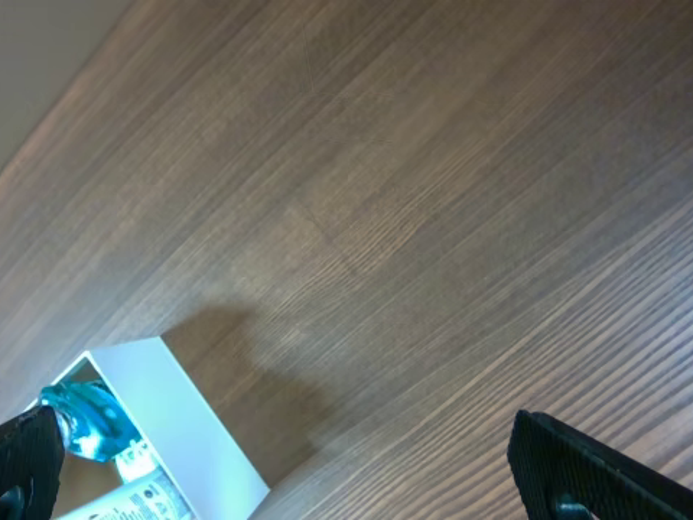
Between the surface at <71, 126> and the surface at <127, 68>, how far is it, in cm? Leave out the unit. Answer: 9.2
Of the surface at <179, 169> and the surface at <540, 252>, which lies nearer to the camera? Answer: surface at <540, 252>
Does the surface at <371, 168> or the surface at <71, 126> sit farther from the camera? Answer: surface at <71, 126>
Let me know the depth of the surface at <137, 87>. Answer in cm. Leave out the unit. Answer: 47.7
Distance of the surface at <371, 168> relative to the surface at <540, 252>, in cm? Leave out the unit. Answer: 15.6
Find the distance between the surface at <150, 124> and the camera. Answer in cm. Leave out the unit. Answer: 47.2
